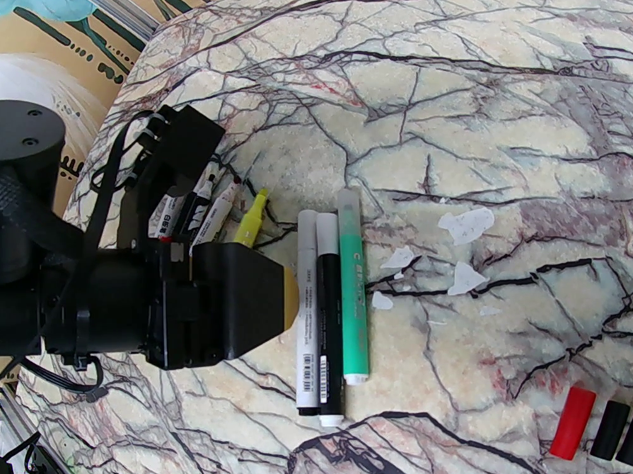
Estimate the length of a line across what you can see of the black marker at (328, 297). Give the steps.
Actual span ≈ 14.3 cm
Edges: (327, 213), (332, 426)
Span in pixels = √((332 − 327)² + (426 − 213)²) = 213 px
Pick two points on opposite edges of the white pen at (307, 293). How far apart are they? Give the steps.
Actual span ≈ 14.3 cm
Edges: (307, 209), (307, 415)
Span in pixels = 415 − 209 = 206 px
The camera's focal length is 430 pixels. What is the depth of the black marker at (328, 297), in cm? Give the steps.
Distance = focal length × actual span ÷ span in pixels = 430 × 14.3 ÷ 213 = 28.9 cm
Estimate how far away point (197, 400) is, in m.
0.328
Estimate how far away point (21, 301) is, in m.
0.156
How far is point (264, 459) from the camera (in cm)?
28.3
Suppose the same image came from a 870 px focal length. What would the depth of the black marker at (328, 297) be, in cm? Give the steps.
Distance = focal length × actual span ÷ span in pixels = 870 × 14.3 ÷ 213 = 58.4 cm
